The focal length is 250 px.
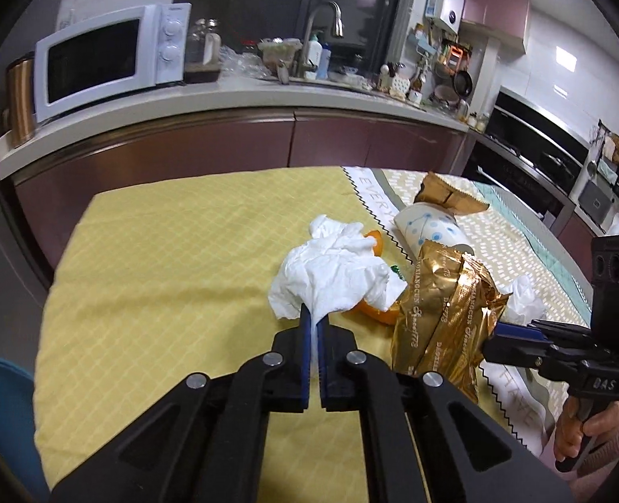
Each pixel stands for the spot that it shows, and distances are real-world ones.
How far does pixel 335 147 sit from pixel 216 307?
0.683 metres

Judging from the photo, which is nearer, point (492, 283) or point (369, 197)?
point (492, 283)

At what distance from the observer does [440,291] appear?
131 millimetres

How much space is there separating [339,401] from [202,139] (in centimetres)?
55.6

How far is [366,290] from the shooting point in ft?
0.413

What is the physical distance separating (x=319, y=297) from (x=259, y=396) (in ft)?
0.202

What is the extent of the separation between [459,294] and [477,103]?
2273 mm

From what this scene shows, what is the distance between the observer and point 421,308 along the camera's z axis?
13.4cm

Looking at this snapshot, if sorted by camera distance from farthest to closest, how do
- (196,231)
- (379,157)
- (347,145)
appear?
(379,157)
(347,145)
(196,231)

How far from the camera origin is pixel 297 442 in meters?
0.111

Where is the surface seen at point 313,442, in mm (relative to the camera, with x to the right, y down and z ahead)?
(2, 112, 112)

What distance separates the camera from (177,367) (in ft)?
0.424

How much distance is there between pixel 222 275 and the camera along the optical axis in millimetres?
189

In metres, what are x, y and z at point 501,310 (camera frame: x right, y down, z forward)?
(0.126, 0.040, 0.122)

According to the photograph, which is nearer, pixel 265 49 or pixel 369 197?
pixel 369 197

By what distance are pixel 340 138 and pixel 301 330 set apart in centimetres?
73.2

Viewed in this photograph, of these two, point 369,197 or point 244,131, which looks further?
point 244,131

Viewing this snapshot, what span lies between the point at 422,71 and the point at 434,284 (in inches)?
79.76

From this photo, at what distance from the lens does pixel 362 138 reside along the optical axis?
769 millimetres

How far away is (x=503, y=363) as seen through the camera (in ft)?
0.339

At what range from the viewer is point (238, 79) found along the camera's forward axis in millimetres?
641

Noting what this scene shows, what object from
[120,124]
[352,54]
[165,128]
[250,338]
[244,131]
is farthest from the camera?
[352,54]

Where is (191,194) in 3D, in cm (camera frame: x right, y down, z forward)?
(-13.7, -6.6, 25.9)
